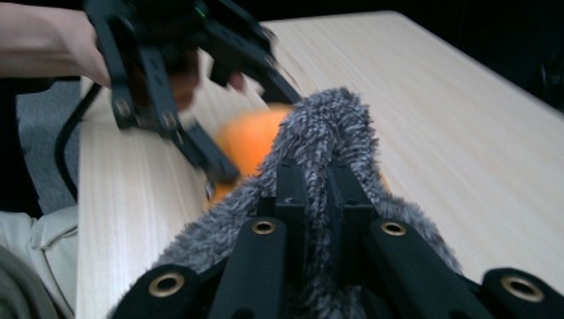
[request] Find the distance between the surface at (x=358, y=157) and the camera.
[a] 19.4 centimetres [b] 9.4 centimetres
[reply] [b]
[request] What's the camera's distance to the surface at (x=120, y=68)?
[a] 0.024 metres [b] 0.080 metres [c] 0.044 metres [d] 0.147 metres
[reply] [d]
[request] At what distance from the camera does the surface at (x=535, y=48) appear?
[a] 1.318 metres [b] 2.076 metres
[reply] [a]
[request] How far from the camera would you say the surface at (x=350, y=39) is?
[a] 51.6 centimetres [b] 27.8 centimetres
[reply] [a]
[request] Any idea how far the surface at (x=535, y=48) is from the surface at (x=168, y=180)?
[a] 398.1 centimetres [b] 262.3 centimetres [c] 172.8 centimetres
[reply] [c]
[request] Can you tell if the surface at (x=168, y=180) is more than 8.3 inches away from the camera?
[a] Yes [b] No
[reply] [a]
